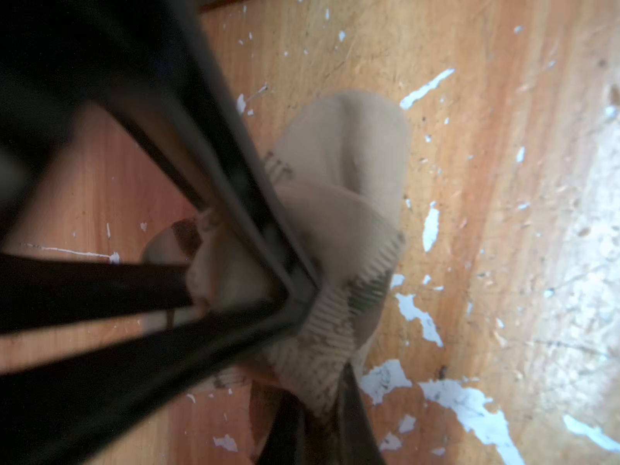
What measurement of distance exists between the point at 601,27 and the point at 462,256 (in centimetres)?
7.2

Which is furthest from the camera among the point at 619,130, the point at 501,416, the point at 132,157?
the point at 132,157

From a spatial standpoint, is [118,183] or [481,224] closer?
[481,224]

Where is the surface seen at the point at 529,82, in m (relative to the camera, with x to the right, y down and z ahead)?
(0.068, -0.044, 0.078)

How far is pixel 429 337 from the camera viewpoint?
3.94 inches

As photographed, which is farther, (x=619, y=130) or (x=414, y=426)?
(x=414, y=426)

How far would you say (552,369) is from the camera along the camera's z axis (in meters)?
0.084

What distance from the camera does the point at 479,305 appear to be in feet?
0.299

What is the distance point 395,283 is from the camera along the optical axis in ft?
0.340

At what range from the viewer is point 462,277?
9.3cm

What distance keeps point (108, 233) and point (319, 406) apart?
0.203 meters

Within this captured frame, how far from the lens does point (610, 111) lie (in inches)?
2.78

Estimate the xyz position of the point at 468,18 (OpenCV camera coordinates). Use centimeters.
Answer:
(5.3, -6.6, 8.3)

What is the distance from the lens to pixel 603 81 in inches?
2.78

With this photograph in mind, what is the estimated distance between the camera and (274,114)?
0.121 metres

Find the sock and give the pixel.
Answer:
(343,161)

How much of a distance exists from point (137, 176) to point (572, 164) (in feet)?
0.714
